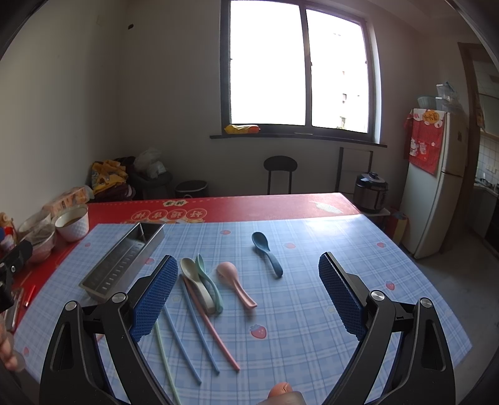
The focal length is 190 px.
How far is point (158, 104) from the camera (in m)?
1.204
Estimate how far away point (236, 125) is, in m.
1.359
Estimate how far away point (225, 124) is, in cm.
135.5
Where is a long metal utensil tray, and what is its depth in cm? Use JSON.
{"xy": [111, 276], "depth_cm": 35.2}
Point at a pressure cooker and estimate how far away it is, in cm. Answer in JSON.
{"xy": [370, 193], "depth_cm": 118.0}
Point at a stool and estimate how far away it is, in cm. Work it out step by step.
Pixel: (193, 189)
Endpoints: (174, 190), (207, 188)
Size in pixels = √((207 - 174)² + (190 - 188)²) = 33 px
Physical size ≈ 23.4 cm
Depth = focal length · physical size / size in pixels = 190 · 23.4 / 33 = 134.7 cm
